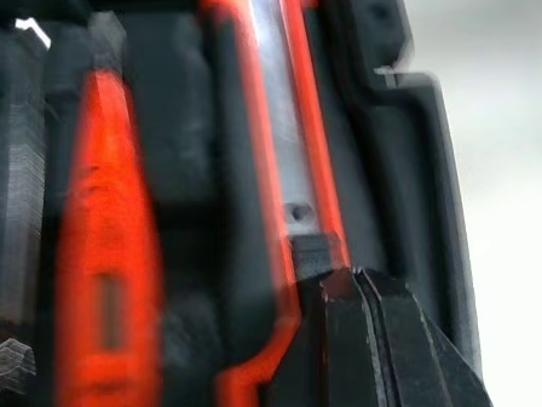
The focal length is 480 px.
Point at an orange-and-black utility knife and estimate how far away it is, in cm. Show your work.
Pixel: (109, 276)
Endpoints: (57, 281), (161, 279)
Size in pixels = sqrt((161 - 57)^2 + (281 - 279)^2) = 104 px
Real size: about 2.0 cm
Distance = focal length * real size / size in pixels = 480 * 2.0 / 104 = 9.2 cm
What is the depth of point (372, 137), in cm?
10.7
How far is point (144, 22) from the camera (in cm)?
11.0
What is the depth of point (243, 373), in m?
0.091
